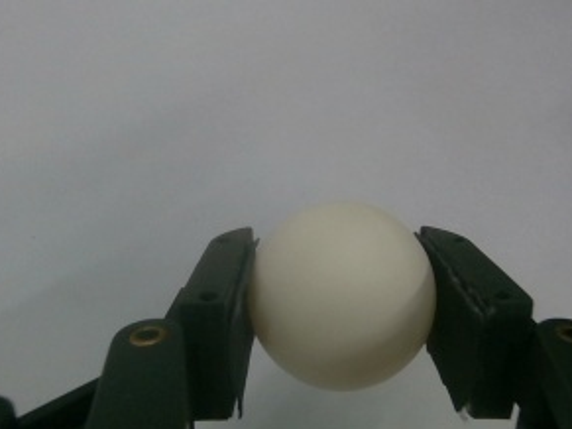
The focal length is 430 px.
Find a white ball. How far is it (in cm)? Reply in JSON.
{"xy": [343, 292], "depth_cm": 7.4}
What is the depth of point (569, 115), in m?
0.283
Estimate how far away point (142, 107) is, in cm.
20.9
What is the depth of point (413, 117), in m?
0.249
